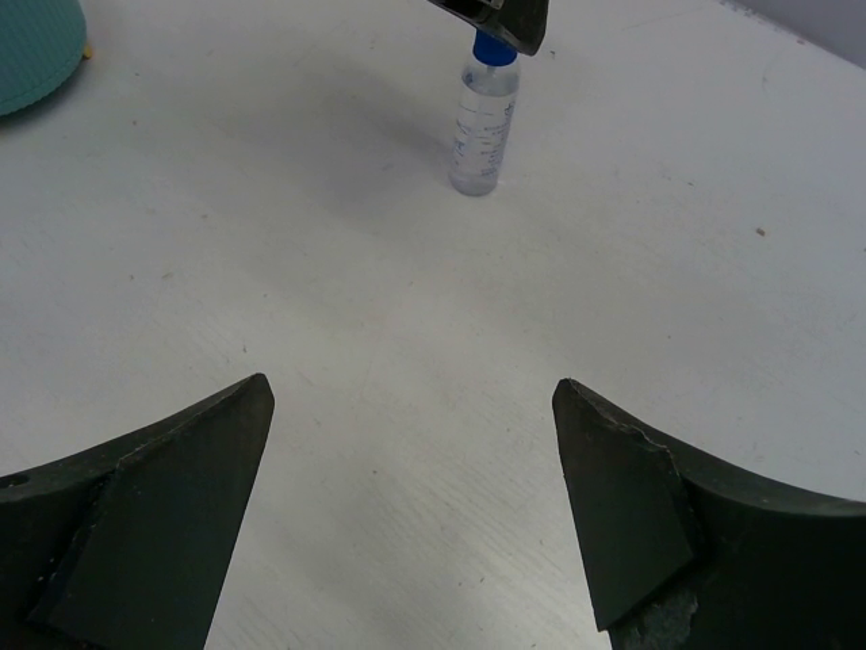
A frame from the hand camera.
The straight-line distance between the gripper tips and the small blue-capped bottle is 20 cm.
